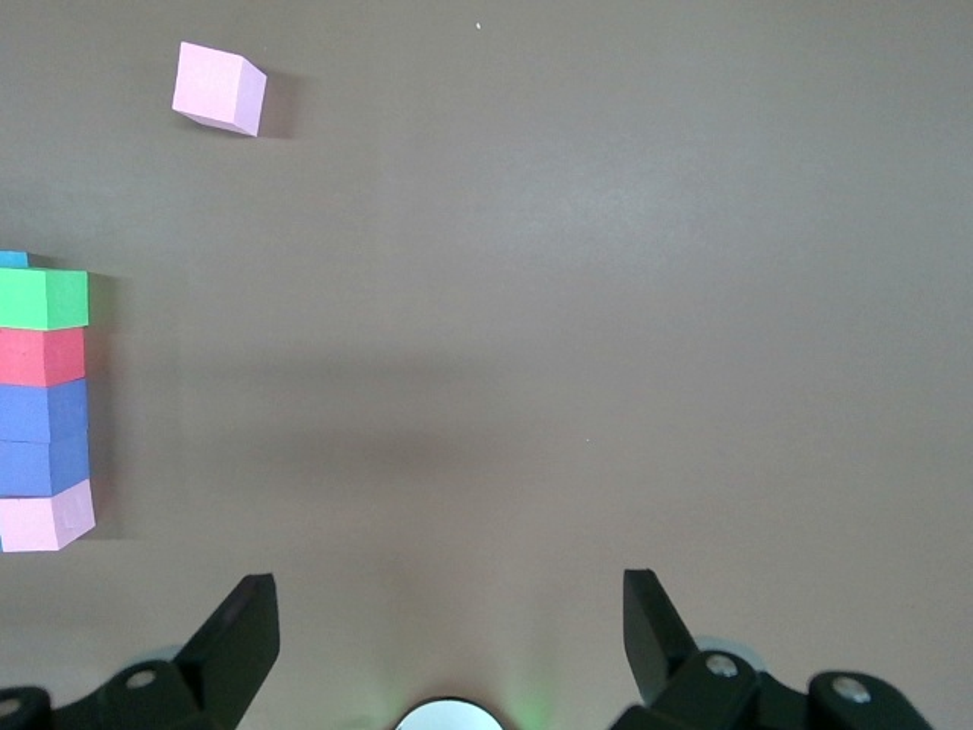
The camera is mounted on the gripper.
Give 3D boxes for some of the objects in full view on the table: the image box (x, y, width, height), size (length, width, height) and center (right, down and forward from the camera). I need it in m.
- pink cube: [172, 43, 94, 94], [0.068, 0.068, 0.061], [-0.260, -0.268, 0.584] m

